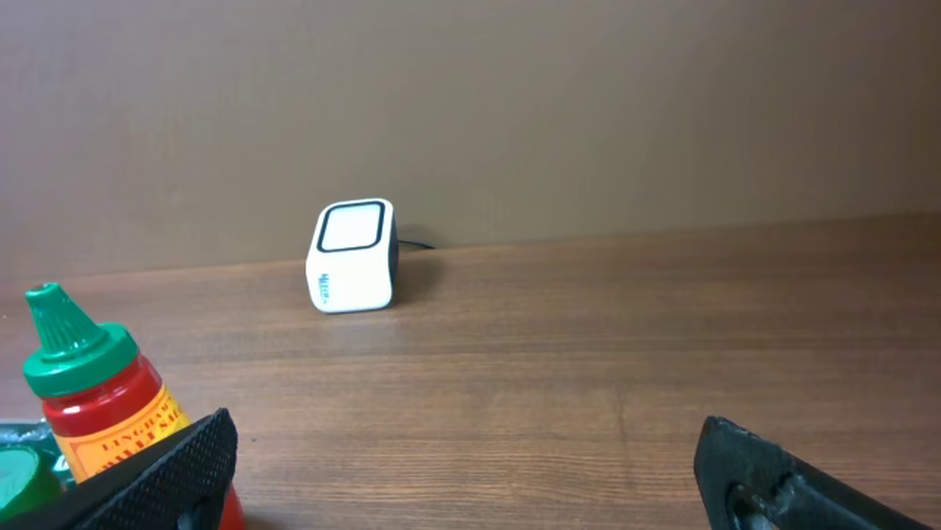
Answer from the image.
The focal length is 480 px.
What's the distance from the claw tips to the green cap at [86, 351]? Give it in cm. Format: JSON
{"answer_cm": 20}
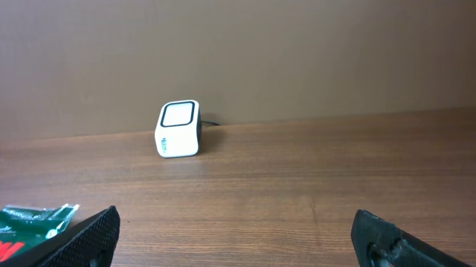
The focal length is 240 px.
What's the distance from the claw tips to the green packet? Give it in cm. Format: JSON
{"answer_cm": 41}
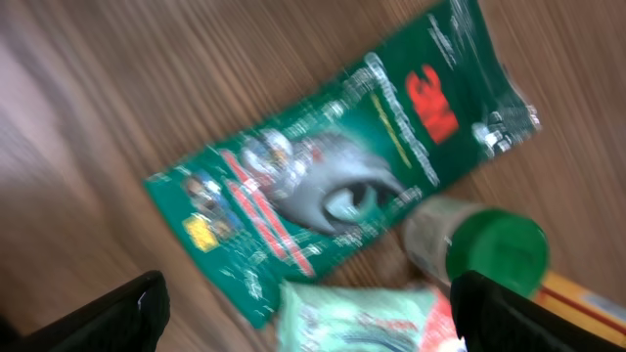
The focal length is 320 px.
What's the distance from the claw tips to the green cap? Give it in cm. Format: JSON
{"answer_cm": 16}
